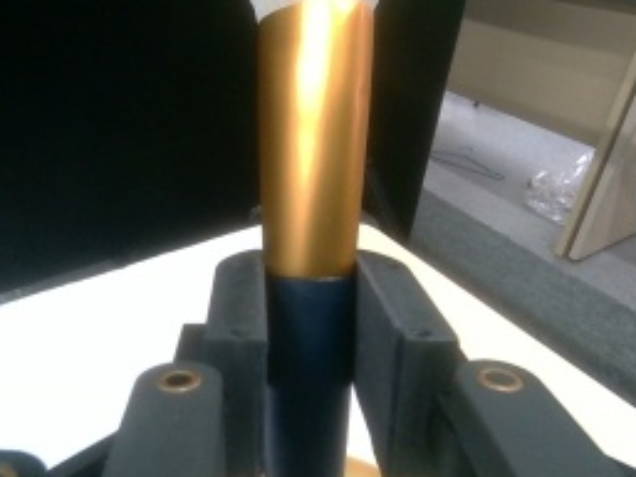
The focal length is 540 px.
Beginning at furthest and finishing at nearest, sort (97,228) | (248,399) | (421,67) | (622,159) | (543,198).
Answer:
(543,198) > (622,159) > (421,67) > (97,228) > (248,399)

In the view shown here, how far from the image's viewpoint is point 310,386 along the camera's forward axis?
0.092 meters

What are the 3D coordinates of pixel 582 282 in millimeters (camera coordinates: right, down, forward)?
(731, 126, 1584)

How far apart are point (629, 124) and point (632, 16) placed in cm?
24.8

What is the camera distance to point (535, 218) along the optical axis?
6.090 ft

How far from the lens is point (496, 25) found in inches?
63.74

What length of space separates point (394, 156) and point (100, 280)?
3.039 feet

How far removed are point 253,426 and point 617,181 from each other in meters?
1.668

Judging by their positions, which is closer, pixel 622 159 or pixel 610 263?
pixel 622 159

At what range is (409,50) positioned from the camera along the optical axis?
1068 mm

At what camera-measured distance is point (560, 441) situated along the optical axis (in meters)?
0.059

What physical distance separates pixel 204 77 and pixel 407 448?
47.6cm

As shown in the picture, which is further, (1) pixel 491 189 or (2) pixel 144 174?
(1) pixel 491 189

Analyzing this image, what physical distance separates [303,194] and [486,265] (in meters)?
1.609

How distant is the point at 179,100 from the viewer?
0.490m

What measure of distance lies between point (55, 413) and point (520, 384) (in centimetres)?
26.6

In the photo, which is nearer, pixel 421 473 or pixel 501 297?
pixel 421 473

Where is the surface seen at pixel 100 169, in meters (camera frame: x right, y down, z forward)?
(-0.193, -0.061, 0.459)

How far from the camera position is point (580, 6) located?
1429mm

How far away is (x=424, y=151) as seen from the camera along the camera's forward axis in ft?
4.134

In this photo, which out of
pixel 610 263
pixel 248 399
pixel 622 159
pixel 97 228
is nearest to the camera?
pixel 248 399

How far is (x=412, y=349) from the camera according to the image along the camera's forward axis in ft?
0.236

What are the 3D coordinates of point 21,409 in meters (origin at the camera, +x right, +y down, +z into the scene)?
(-0.157, 0.091, 0.265)
